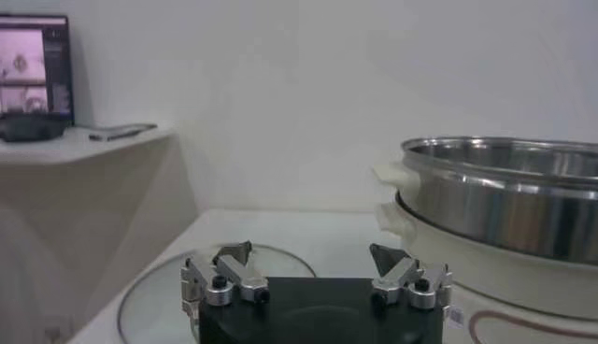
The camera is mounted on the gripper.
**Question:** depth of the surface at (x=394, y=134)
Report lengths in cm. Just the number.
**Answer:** 71.6

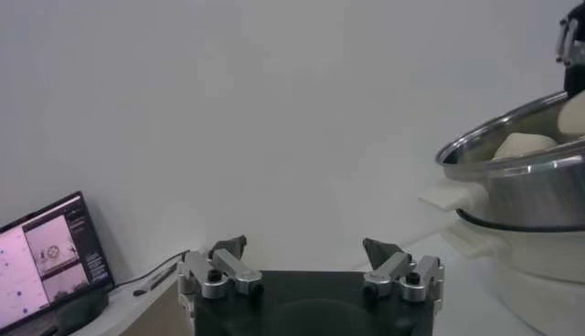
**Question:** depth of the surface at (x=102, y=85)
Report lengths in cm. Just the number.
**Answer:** 73.3

